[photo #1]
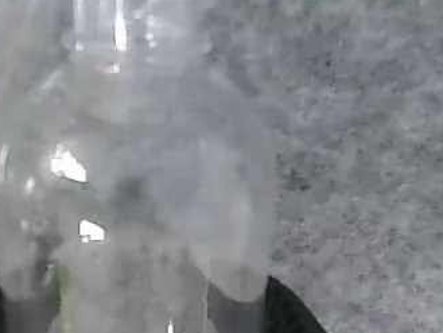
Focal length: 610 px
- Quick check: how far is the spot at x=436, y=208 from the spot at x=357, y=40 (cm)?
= 3.7
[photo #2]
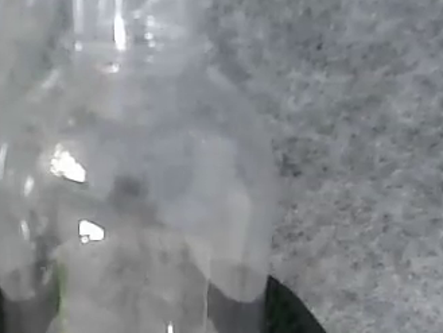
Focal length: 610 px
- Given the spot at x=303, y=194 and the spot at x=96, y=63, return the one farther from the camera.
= spot at x=303, y=194
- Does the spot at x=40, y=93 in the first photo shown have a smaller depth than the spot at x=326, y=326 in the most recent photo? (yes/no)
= Yes.
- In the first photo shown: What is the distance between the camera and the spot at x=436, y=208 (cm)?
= 12.1
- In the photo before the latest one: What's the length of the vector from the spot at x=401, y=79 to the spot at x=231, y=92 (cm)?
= 3.1
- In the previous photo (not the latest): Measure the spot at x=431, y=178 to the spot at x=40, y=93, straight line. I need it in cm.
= 7.4
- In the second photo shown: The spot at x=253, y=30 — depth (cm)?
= 10.4
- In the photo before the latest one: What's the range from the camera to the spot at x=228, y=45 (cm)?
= 10.4
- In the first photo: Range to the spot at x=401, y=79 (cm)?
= 11.1
